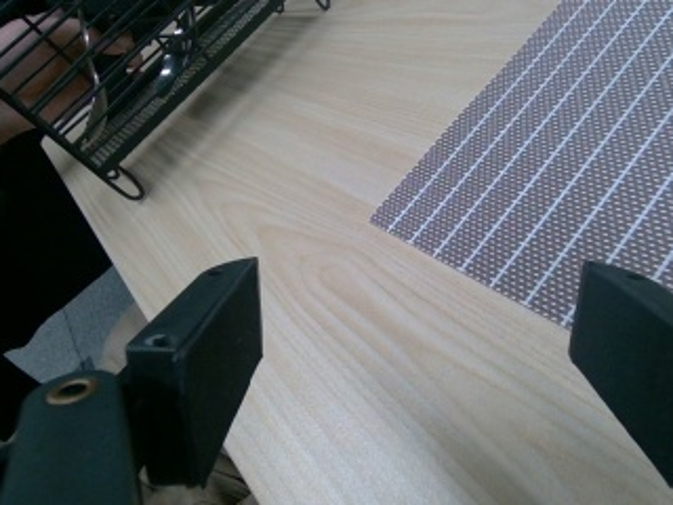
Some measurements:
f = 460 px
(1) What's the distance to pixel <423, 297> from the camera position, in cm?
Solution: about 15.3 centimeters
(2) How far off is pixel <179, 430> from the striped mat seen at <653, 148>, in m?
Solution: about 0.156 meters
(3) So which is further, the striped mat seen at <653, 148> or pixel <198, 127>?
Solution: pixel <198, 127>
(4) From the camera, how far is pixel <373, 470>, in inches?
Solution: about 5.1 inches
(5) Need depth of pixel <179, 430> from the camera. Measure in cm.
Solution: about 6.8 centimeters
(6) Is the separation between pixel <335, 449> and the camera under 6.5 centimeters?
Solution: no
